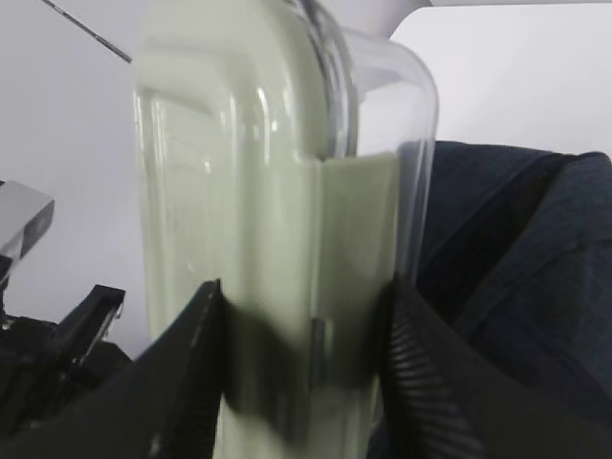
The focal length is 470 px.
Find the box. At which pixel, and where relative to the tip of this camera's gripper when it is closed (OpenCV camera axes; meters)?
(249, 191), offset (-0.011, -0.030, -0.025)

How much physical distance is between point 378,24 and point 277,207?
641mm

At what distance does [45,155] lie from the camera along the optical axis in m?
0.567

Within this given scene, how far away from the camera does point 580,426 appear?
62mm

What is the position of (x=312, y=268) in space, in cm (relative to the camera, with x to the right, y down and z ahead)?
(0.1, 1.1, 9.2)

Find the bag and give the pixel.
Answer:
[516,249]

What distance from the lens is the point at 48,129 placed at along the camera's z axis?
55.6cm

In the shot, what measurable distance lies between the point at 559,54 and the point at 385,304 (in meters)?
0.436

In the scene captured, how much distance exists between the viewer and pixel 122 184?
62.0 centimetres

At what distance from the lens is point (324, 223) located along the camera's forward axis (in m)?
0.090

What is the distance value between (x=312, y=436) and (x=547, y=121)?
0.395m

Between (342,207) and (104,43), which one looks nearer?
(342,207)

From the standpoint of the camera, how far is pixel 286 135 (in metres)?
0.090

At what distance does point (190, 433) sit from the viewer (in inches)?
2.96

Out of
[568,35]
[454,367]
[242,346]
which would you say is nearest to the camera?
[454,367]

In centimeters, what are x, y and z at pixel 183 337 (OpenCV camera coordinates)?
(-2.3, 2.3, 8.7)

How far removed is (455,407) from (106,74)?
586 mm

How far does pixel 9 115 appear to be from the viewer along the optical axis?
1.747ft

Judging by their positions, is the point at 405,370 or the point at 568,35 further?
the point at 568,35
